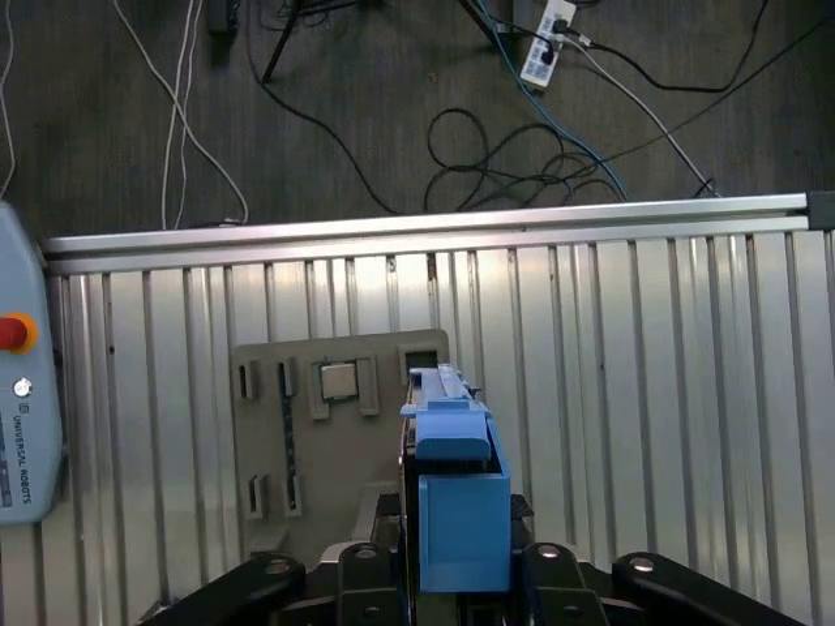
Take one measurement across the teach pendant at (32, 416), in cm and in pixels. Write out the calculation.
True size ≈ 25.3 cm
Opposite edges: (32, 244), (32, 522)
Apparent size = 522 − 244 = 278 px
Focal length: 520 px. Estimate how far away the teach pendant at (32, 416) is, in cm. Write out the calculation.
Depth = focal length × true size ÷ apparent size = 520 × 25.3 ÷ 278 = 47.3 cm
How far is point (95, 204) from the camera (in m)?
1.347
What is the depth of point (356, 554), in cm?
10.9
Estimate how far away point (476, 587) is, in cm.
11.5
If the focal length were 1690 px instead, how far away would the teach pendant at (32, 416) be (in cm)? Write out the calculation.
Depth = focal length × true size ÷ apparent size = 1690 × 25.3 ÷ 278 = 153.8 cm
